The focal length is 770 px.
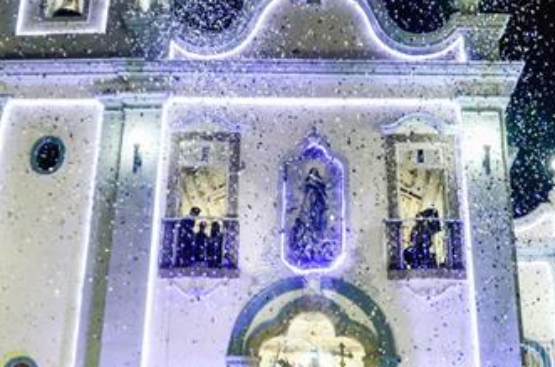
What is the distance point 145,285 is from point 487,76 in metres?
7.84

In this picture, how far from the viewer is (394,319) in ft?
46.2

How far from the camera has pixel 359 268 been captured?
1446 cm

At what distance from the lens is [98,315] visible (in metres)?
14.3

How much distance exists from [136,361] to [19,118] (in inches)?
231

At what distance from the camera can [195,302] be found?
1440 cm

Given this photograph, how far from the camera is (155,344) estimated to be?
14140mm

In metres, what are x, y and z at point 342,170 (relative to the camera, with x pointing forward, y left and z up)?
(15.14, -1.29, 0.26)

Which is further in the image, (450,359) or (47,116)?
(47,116)

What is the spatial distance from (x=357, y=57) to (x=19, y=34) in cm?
744

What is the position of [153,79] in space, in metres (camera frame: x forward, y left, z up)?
(15.85, 2.50, 2.10)

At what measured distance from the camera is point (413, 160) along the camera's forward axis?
15361mm

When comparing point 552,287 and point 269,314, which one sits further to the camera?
point 552,287

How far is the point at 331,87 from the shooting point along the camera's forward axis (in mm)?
15658

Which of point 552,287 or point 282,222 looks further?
point 552,287

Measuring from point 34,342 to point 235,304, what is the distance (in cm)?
381

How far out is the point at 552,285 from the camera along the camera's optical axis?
1861 cm

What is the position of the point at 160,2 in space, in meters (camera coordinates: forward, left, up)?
(16.80, 2.50, 3.87)

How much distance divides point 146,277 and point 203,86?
406 centimetres

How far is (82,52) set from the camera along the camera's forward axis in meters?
16.8

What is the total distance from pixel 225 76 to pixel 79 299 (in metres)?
5.19
